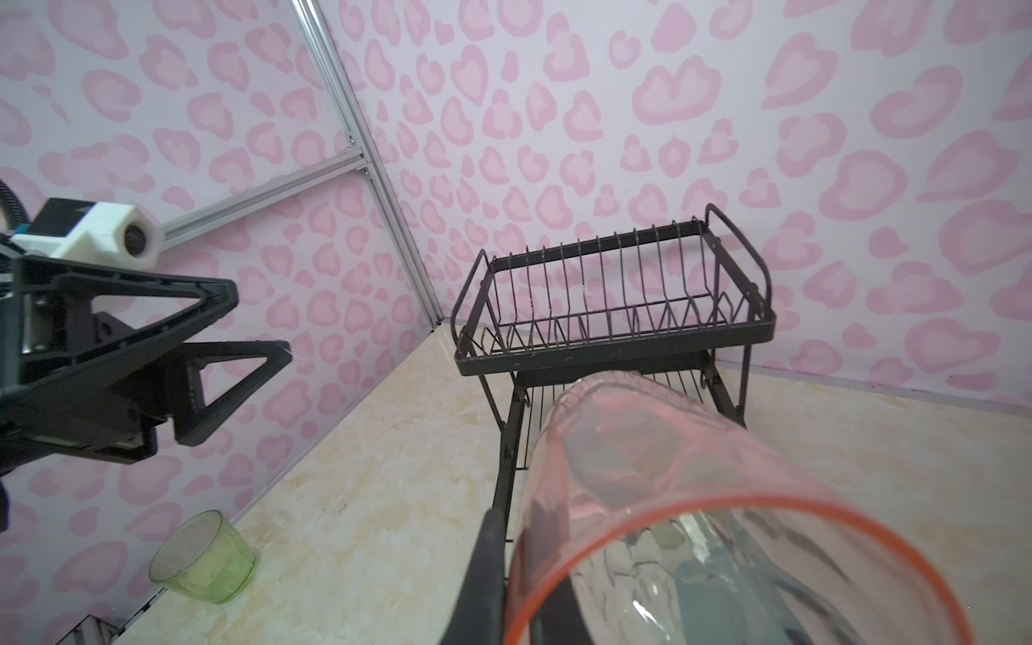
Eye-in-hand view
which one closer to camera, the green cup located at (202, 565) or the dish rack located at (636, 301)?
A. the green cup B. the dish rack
A. the green cup
